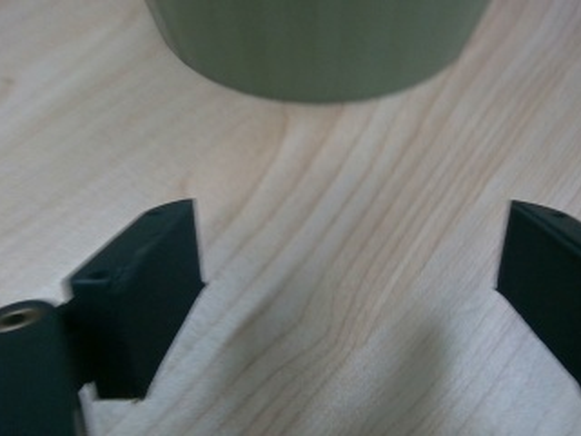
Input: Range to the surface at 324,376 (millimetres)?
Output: The camera is 112 millimetres from the surface at 324,376.
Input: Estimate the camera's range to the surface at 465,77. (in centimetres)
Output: It's about 16.8 centimetres away.
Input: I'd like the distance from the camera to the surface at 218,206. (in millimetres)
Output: Depth: 141 millimetres.
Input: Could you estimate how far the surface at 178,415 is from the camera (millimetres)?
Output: It's about 109 millimetres away.
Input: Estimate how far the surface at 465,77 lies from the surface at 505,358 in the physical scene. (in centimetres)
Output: The distance is about 11.9 centimetres.
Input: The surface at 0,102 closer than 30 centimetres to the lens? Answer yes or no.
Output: yes
